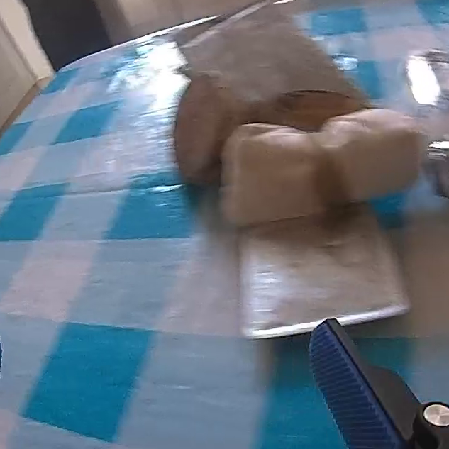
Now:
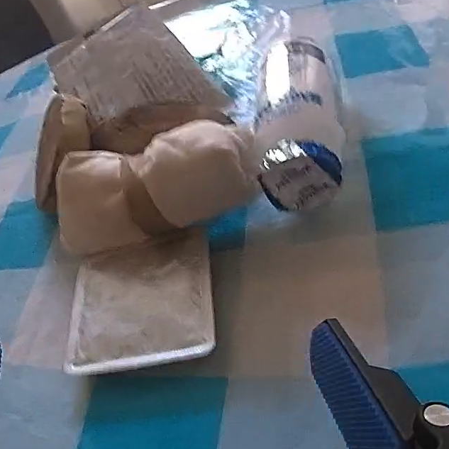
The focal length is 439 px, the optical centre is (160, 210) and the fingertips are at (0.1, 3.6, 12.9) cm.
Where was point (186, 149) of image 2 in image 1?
[379, 129]
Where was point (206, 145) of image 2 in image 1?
[398, 127]
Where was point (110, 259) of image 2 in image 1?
[278, 230]
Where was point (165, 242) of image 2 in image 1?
[336, 216]
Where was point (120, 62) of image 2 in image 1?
[260, 51]
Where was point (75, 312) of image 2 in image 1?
[246, 280]
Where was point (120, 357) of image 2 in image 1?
[315, 320]
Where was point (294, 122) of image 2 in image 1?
out of view
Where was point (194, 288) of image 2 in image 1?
[373, 258]
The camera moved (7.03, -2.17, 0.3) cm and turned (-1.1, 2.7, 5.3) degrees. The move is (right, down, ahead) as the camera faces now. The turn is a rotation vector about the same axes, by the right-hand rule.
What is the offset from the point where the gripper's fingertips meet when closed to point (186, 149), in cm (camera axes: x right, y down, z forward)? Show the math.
Match in image 1: (379, 129)
Lens distortion: too large to triangulate
Depth by eye ≈ 16.7 cm
Right of the camera = (x − centre x) × depth ÷ focal length = (186 − 160) × 16.7 ÷ 439 = 1.0 cm
Down from the camera = (y − centre y) × depth ÷ focal length = (149 − 210) × 16.7 ÷ 439 = -2.3 cm
From the fingertips = (right, down, depth) − fingertips = (1.0, -2.3, 16.7) − (0.1, 3.6, 12.9) = (0.9, -5.9, 3.8) cm
Between the fingers? no
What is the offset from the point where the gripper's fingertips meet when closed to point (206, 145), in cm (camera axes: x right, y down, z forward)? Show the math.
Match in image 1: (398, 127)
Lens distortion: too large to triangulate
Depth by eye ≈ 16.4 cm
Right of the camera = (x − centre x) × depth ÷ focal length = (206 − 160) × 16.4 ÷ 439 = 1.7 cm
Down from the camera = (y − centre y) × depth ÷ focal length = (145 − 210) × 16.4 ÷ 439 = -2.4 cm
From the fingertips = (right, down, depth) − fingertips = (1.7, -2.4, 16.4) − (0.1, 3.6, 12.9) = (1.6, -6.0, 3.5) cm
Between the fingers? no
